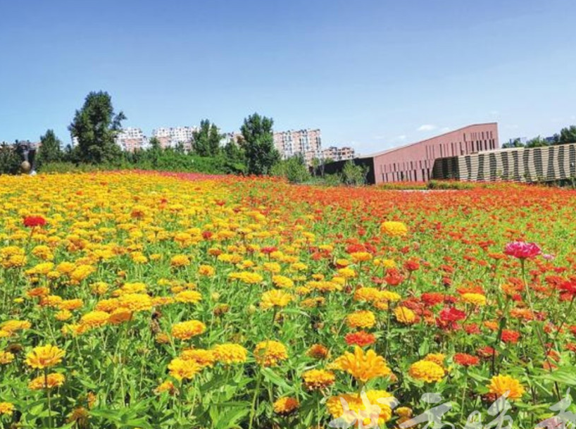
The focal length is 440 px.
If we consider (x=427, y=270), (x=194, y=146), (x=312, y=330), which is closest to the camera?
(x=312, y=330)

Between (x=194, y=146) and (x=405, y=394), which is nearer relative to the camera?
(x=405, y=394)

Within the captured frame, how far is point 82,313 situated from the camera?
2689 millimetres

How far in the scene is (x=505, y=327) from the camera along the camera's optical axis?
2.92 metres

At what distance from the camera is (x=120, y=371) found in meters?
1.91

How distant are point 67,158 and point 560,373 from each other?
5897cm

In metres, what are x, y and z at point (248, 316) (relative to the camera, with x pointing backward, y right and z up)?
(-2.60, -0.24, -0.61)

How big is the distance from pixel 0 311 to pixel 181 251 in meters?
1.79

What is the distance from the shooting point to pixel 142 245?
161 inches

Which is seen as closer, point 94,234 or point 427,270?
point 94,234

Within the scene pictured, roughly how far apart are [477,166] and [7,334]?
28255 millimetres

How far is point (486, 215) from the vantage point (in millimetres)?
10860

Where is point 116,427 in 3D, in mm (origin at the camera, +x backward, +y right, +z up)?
(-1713, -682, -849)

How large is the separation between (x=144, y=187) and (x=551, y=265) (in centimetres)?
822

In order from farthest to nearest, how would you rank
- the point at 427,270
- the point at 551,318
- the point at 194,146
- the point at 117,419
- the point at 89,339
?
the point at 194,146 > the point at 427,270 > the point at 551,318 > the point at 89,339 > the point at 117,419

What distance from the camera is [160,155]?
121 feet

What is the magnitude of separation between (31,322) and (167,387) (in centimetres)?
181

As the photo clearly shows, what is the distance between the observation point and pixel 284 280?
8.29ft

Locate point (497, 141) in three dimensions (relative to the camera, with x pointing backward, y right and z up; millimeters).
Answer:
(-37772, 17794, 6167)

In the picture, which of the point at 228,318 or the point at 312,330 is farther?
the point at 312,330

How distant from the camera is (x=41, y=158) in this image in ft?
191

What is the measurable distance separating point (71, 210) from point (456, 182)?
70.7 feet

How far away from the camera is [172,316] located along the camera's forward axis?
270cm
